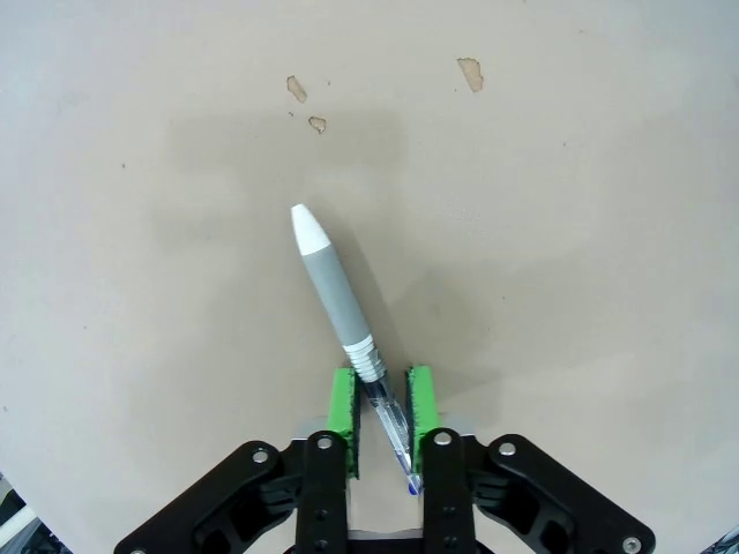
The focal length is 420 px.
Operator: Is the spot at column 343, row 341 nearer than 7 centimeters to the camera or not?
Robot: No
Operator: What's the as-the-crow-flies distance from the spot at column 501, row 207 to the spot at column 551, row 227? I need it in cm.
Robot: 2 centimeters
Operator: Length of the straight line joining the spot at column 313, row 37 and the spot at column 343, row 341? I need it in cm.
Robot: 10 centimeters
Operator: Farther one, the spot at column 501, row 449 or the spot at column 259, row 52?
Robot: The spot at column 259, row 52
